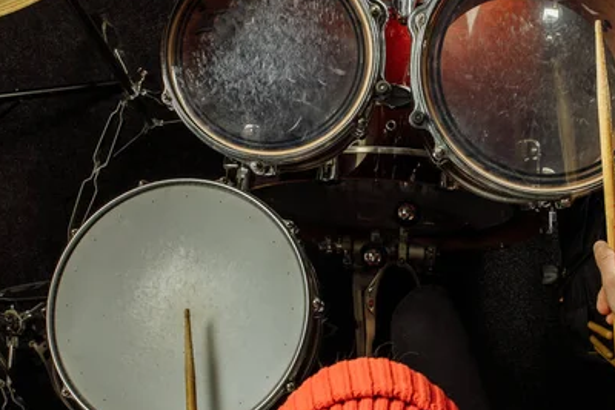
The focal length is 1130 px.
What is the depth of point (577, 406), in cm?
186.6
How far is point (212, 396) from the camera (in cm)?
143.3
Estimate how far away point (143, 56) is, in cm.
200.1
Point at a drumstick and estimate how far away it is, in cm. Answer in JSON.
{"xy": [608, 186], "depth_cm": 131.5}
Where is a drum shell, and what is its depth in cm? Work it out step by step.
Location: (259, 409)
Opposite edges: (46, 320), (317, 350)
Size in pixels = sqrt((317 - 46)**2 + (350 - 320)**2) = 273 px
Actual size ~ 34.3 cm
Distance from the camera = focal length * actual size / size in pixels = 1130 * 34.3 / 273 = 142.0 cm
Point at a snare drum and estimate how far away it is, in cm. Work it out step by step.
Location: (154, 297)
Opposite edges: (56, 364), (305, 260)
Size in pixels = sqrt((305 - 56)**2 + (364 - 260)**2) = 270 px
Actual size ~ 34.7 cm
Distance from the camera = focal length * actual size / size in pixels = 1130 * 34.7 / 270 = 145.2 cm
